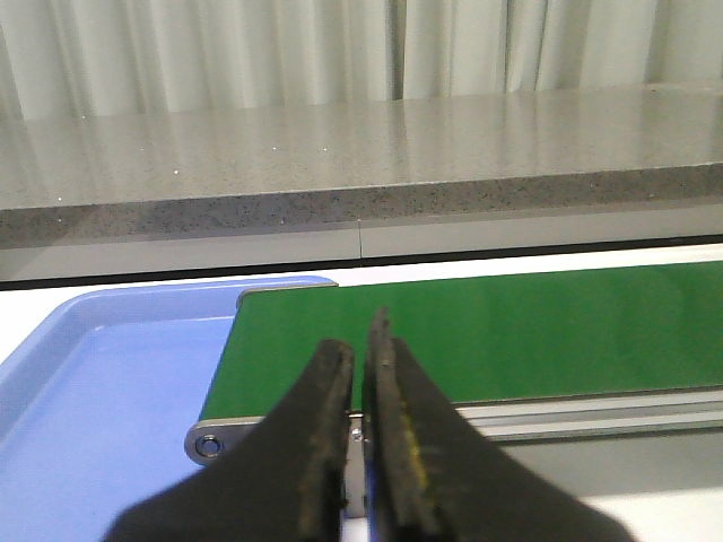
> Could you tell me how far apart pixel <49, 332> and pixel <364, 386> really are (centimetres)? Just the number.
43.9
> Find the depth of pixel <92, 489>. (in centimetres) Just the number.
34.6
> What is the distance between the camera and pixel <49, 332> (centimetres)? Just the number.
47.3
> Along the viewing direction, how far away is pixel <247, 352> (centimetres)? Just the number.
36.2
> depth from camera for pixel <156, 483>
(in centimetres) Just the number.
34.7
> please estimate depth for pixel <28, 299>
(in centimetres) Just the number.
59.7
